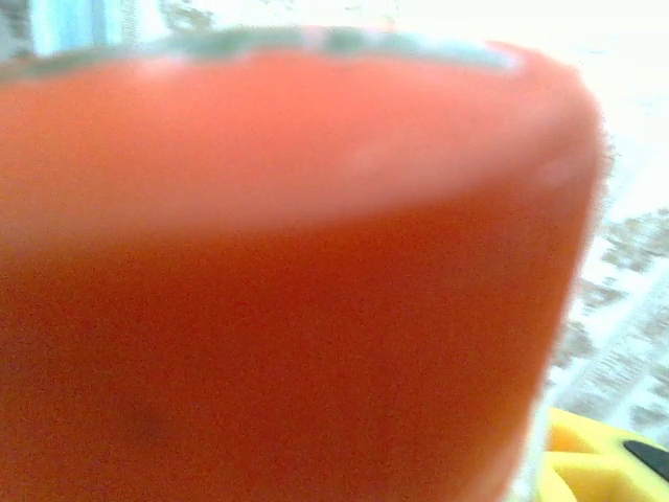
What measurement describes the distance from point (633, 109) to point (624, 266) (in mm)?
146

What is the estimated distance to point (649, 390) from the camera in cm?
44.8

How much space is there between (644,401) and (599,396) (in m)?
0.047

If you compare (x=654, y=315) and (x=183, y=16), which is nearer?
(x=183, y=16)

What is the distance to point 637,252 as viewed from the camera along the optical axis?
1.205 ft

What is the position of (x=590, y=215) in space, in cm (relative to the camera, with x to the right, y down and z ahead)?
(22.0, -3.1, 35.3)

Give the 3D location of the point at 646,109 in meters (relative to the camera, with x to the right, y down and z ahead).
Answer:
(0.235, -0.108, 0.307)

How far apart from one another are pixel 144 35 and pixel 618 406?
61.5 cm

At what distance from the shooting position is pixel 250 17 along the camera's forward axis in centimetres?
31.3

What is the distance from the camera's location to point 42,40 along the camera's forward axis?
30.0cm

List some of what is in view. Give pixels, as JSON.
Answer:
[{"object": "red-labelled bottle", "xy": [283, 294]}]

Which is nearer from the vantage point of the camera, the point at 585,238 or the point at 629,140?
the point at 629,140

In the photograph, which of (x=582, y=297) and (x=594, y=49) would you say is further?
(x=582, y=297)

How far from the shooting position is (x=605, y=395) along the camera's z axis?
1.514 ft

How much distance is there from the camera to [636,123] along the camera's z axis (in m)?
0.313

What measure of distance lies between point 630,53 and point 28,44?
43.8 centimetres

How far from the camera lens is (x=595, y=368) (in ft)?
1.453

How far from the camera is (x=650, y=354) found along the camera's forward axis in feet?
1.386
